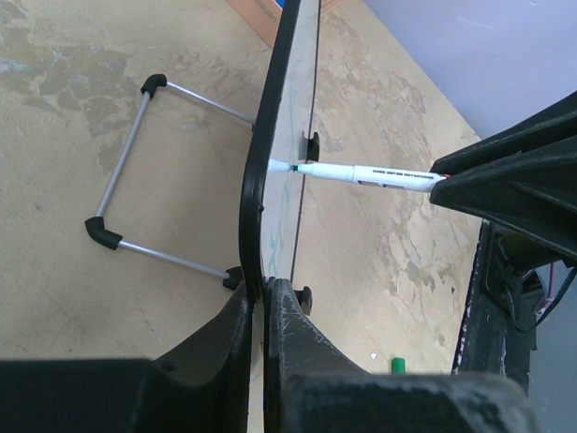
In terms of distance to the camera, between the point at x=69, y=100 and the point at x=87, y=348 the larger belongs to the point at x=69, y=100.
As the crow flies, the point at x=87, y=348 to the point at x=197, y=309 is seven centimetres.
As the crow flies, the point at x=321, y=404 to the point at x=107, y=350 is twenty-four centimetres.
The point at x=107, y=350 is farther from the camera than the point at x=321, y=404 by twenty-one centimetres.
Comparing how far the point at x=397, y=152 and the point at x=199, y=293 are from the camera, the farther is the point at x=397, y=152.
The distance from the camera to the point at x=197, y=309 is twenty-eight centimetres.
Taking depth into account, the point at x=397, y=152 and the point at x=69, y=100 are thirty-nine centimetres apart.
